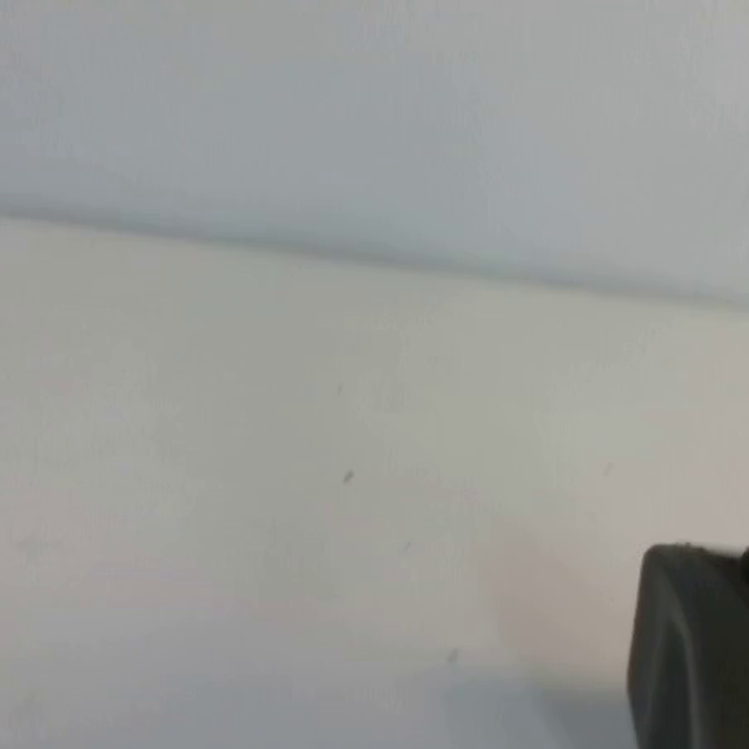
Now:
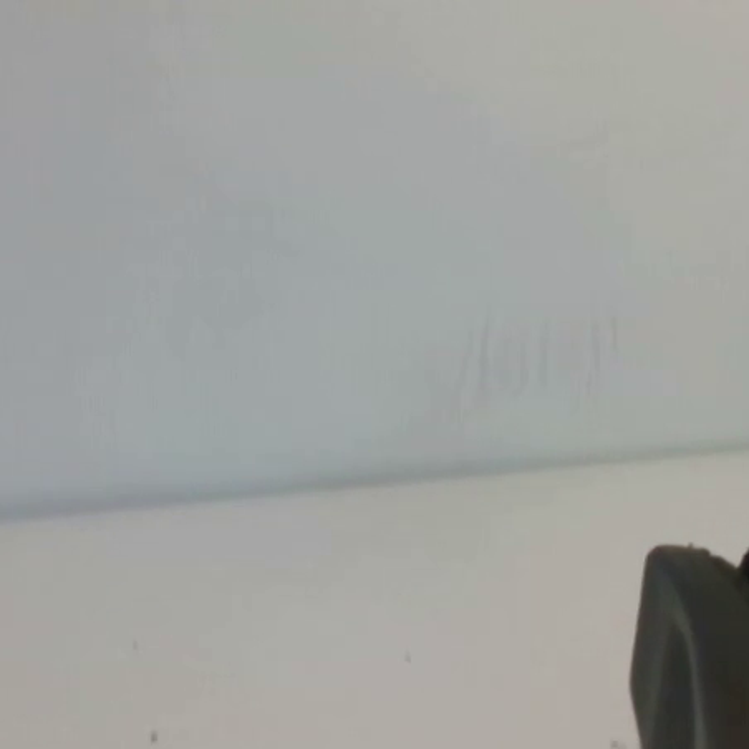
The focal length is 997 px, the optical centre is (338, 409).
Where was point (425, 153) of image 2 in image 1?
out of view
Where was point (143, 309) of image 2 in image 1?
out of view
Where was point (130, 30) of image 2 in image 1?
out of view
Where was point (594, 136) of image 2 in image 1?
out of view
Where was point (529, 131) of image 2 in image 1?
out of view
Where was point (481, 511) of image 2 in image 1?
[725, 274]
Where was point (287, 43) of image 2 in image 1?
out of view
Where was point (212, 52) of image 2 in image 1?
out of view
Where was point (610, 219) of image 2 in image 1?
out of view
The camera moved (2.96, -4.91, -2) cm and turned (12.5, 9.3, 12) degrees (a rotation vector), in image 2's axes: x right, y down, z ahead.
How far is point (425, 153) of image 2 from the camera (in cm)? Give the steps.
Match in image 1: out of view, so can't triangulate
Estimated depth ≈ 62.2 cm
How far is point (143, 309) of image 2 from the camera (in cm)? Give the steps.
Match in image 1: out of view, so can't triangulate
Estimated depth ≈ 63.2 cm
